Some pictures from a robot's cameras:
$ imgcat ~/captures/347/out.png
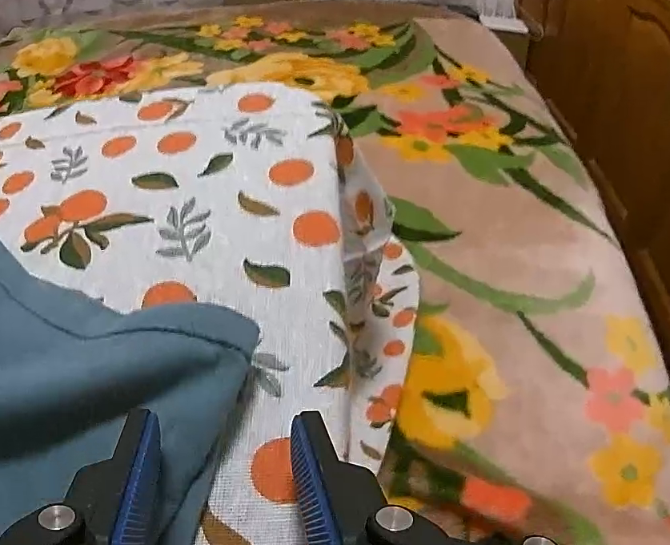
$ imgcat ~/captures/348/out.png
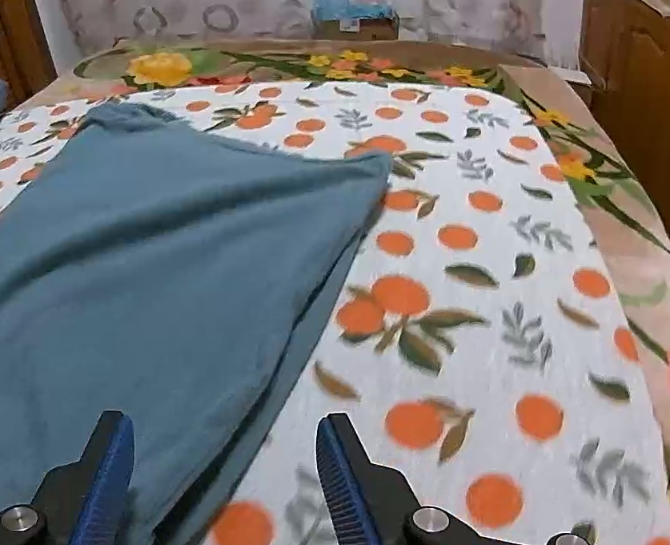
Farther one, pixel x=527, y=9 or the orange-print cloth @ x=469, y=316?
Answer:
pixel x=527, y=9
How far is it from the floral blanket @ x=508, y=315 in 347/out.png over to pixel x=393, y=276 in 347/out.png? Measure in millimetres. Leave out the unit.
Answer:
132
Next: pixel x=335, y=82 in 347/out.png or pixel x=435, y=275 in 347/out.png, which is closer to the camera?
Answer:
pixel x=435, y=275 in 347/out.png
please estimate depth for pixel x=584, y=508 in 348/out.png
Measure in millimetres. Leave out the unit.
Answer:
156
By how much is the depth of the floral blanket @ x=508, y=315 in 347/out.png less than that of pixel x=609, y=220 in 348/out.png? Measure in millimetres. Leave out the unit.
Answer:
222
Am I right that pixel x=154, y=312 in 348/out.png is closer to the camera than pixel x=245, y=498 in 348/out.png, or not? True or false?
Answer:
false
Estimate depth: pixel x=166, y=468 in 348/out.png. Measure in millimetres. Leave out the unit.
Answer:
150
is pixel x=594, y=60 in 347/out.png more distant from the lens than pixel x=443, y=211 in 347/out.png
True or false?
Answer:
true
